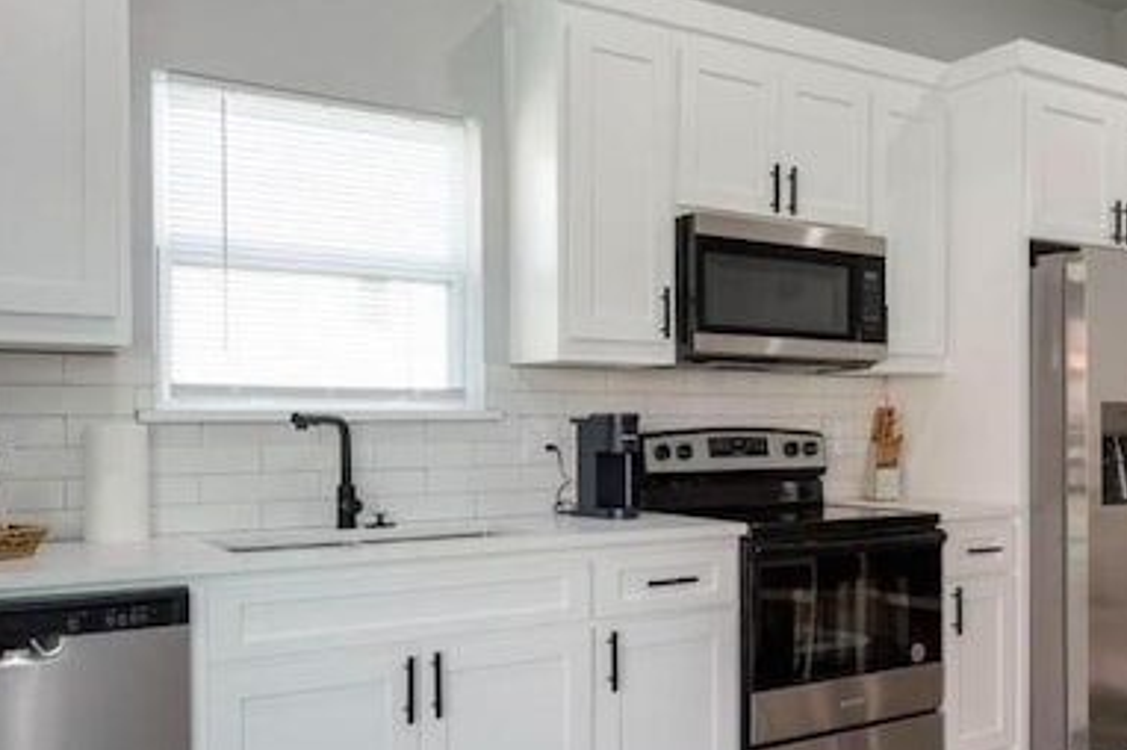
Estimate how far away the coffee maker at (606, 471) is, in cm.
318.9
